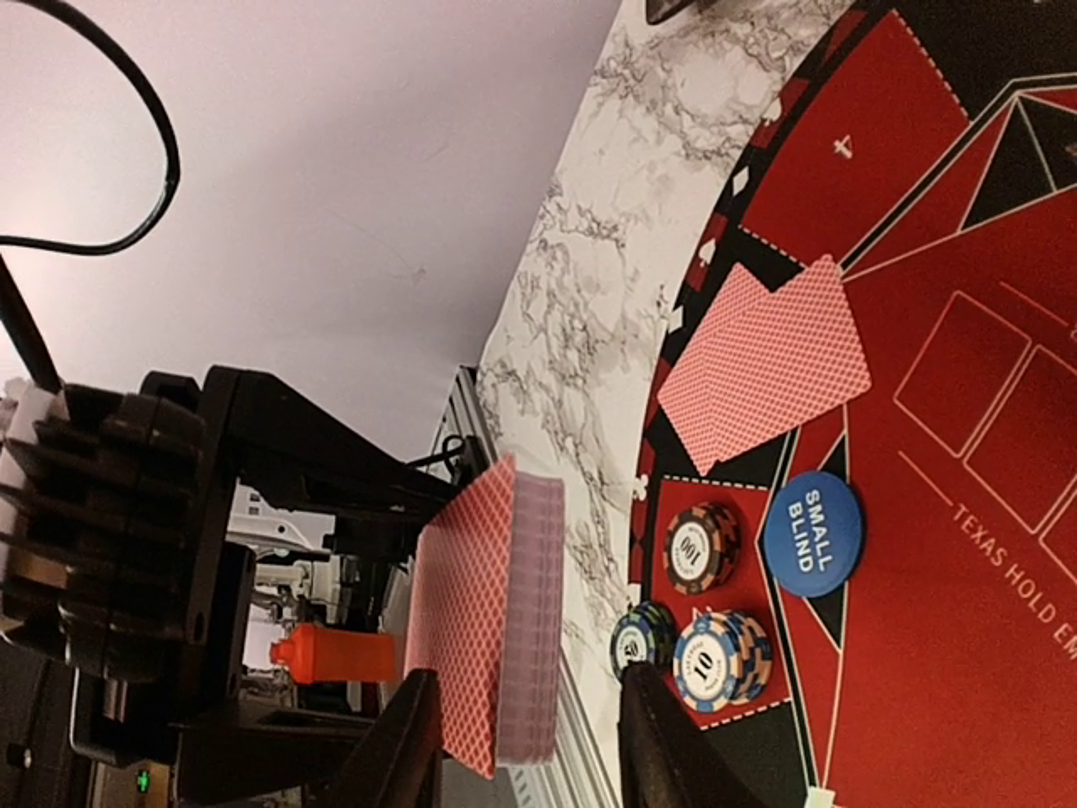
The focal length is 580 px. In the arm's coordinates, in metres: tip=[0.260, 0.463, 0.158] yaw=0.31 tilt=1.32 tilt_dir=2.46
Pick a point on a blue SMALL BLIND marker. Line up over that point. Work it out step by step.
Blue SMALL BLIND marker: at (813, 534)
Spot straight below the gripper: (922, 642)
Error right in the image ≈ -0.036 m
Error up in the image ≈ 0.049 m
Image right, in the arm's axes = (cos(yaw), sin(yaw)) = (cos(0.31), sin(0.31)) = (0.952, 0.305)
Image up, in the arm's axes = (-sin(yaw), cos(yaw)) = (-0.305, 0.952)
Move = error right × image right + error up × image up = -0.036 × (0.952, 0.305) + 0.049 × (-0.305, 0.952) = (-0.049, 0.036) m
New position = tip + move = (0.260, 0.463) + (-0.049, 0.036) = (0.211, 0.499) m
Length of the move = √((-0.049)² + 0.036²) = 0.061 m
Lined up to begin with (within 0.02 m)? 0.061 ≥ 0.02, so no
